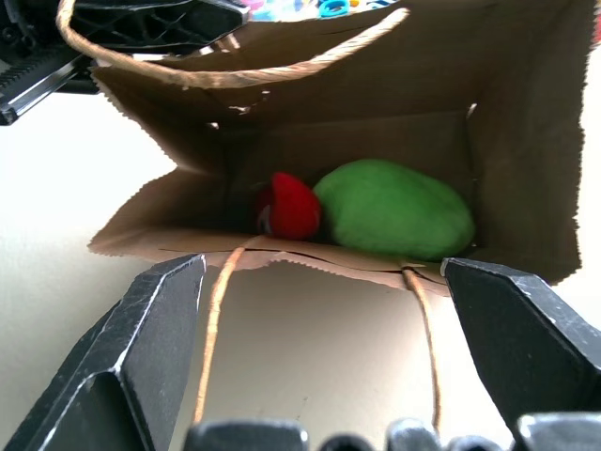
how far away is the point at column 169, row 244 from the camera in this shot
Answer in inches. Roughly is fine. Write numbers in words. Six inches
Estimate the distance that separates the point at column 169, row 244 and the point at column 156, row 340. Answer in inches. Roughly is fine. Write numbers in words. Three inches
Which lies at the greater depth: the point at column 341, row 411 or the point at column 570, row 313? The point at column 341, row 411
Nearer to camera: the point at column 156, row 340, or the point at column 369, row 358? The point at column 156, row 340
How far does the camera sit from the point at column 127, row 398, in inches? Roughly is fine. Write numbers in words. Two inches
